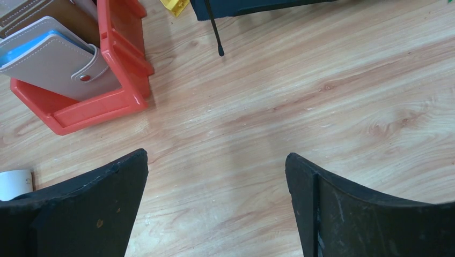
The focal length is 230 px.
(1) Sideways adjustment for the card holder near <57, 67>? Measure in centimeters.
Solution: Left 15.3 cm.
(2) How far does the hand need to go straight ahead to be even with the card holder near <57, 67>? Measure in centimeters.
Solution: 9.9 cm.
